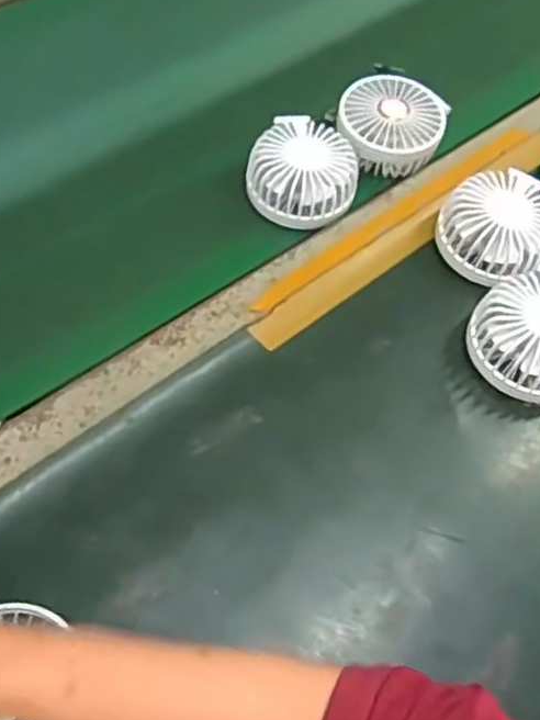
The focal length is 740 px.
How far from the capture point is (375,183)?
2.010 feet

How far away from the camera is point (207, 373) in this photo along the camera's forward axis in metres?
0.512

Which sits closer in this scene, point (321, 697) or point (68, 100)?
point (321, 697)

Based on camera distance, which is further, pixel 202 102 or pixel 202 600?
pixel 202 102

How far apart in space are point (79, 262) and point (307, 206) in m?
0.185

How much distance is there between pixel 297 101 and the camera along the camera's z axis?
2.193ft

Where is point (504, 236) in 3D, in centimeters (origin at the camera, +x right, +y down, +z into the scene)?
(17.3, -9.1, 53.8)

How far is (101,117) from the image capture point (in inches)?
25.10

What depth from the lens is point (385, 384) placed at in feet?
1.710

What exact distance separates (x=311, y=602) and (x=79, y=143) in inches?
16.33

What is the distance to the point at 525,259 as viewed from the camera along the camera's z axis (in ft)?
1.755

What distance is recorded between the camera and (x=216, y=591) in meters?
0.456

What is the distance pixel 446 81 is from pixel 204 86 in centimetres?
22.3

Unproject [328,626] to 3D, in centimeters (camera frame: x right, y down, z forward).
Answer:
(3.5, 15.9, 45.1)

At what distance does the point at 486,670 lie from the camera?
0.438m

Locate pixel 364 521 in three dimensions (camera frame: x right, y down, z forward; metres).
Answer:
(0.062, 0.105, 0.486)

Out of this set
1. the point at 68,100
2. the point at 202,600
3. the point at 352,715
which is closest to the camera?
the point at 352,715

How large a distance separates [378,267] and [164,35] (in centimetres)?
32.6

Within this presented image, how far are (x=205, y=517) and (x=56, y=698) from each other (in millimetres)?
169

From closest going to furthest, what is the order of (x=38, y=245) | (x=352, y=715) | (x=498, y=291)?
(x=352, y=715)
(x=498, y=291)
(x=38, y=245)

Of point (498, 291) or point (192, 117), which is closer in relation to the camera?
point (498, 291)

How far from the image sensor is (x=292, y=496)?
0.489 m

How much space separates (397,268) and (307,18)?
0.310m
